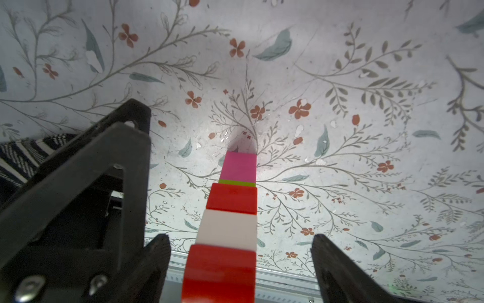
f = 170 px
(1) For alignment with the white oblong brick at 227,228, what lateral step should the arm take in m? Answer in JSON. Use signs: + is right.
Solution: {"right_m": -0.007}
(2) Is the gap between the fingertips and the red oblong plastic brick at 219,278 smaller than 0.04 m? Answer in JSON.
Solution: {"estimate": true}
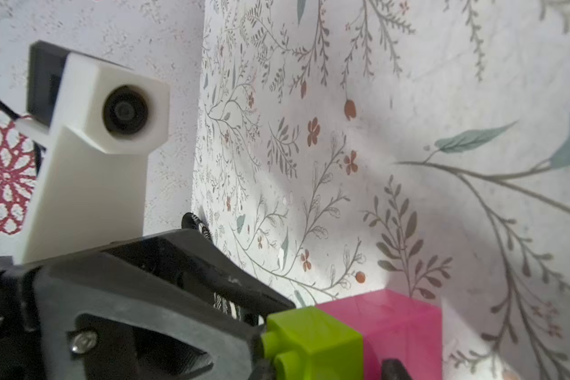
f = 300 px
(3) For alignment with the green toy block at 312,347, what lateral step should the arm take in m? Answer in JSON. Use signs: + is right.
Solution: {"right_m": -0.005}
